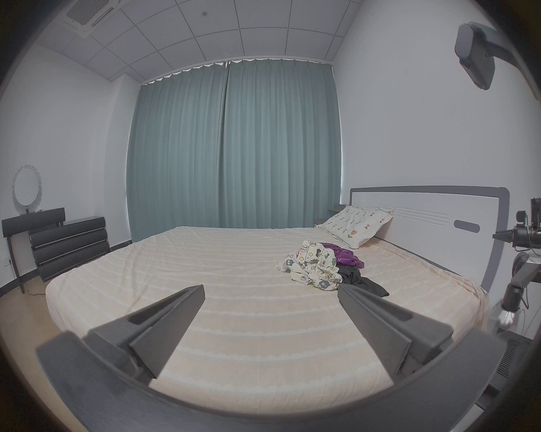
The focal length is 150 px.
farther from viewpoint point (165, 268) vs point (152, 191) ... Point (152, 191).
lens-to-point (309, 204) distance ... 1.91 m.
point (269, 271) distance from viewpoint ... 0.68 m.
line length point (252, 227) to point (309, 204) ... 0.82 m.
